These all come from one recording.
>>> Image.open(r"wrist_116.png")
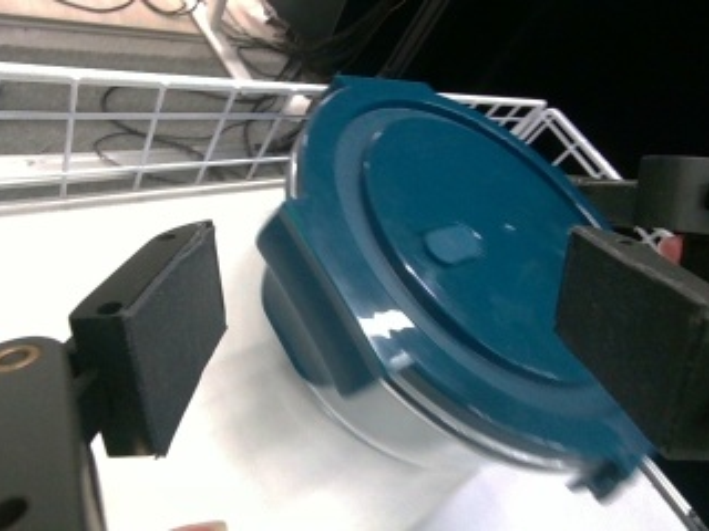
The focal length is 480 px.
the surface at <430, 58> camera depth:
57 inches
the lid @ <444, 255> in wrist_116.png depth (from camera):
5 inches
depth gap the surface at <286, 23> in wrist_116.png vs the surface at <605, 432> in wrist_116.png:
80 inches
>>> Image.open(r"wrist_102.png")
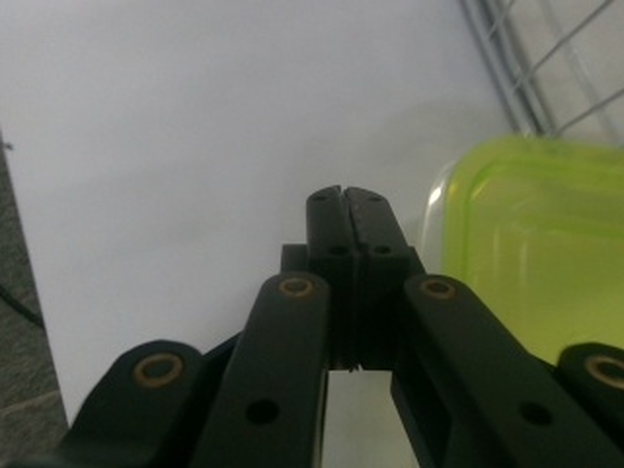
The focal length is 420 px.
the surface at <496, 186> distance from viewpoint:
7 inches
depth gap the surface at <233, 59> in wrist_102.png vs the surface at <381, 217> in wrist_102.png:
3 inches
